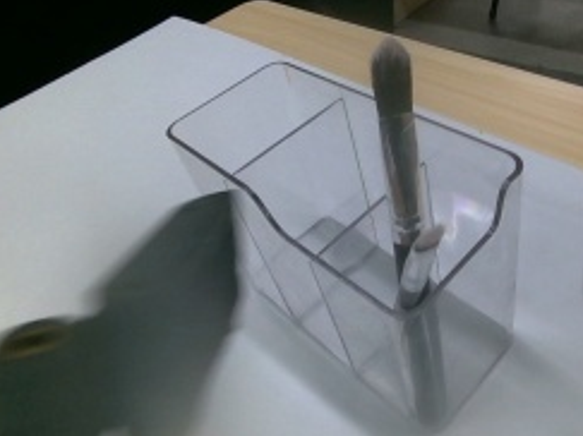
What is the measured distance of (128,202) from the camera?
0.355 meters

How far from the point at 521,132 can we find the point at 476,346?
20.3cm

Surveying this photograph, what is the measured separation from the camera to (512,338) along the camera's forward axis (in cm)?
21.0

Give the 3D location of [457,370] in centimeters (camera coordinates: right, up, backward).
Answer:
(5.9, -5.4, -18.1)

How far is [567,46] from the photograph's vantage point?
1440 millimetres

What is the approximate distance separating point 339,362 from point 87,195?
226 mm

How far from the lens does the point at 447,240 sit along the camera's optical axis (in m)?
0.182

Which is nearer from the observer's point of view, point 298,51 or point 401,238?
point 401,238

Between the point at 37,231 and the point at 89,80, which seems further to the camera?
the point at 89,80

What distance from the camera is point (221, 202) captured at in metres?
0.094

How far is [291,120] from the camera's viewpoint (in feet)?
0.792

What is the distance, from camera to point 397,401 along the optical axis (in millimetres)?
199

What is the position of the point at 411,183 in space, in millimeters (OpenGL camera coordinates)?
(41, 12, -172)

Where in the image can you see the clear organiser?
[344,228]

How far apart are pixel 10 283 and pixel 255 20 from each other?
36.3cm

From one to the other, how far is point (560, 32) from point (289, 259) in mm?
1673

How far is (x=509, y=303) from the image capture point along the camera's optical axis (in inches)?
7.35

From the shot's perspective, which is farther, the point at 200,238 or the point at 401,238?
the point at 401,238
